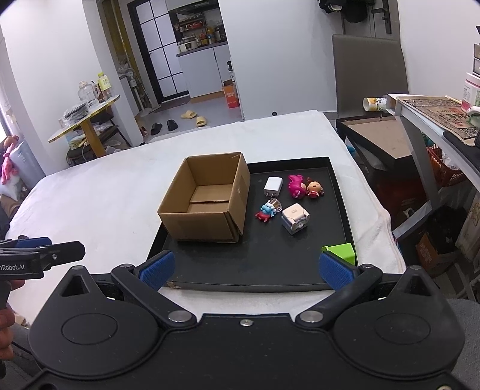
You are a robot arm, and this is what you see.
**Question:** To end up at the small brown figurine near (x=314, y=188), should the cardboard box near (x=204, y=203) be nudged left or right?
**Answer:** right

**Question:** Move the green block near (x=344, y=251), not the camera: which way, horizontally, gets it centred in the image?
**Answer:** left

**Question:** does moving the cardboard box near (x=204, y=203) to the green block near (x=344, y=251) mean bringing it closer to the camera or farther from the camera?
**Answer:** closer

**Question:** In the image, does the small brown figurine appear up or down from the green block near (x=344, y=251)?
**Answer:** up

**Question:** The black tray near (x=269, y=260) is the destination. Which way should the green block near (x=344, y=251) be pushed: left or right?
**Answer:** left

**Question:** Fingers open to 4 inches. Is the cardboard box near (x=204, y=203) too wide for them?
**Answer:** yes

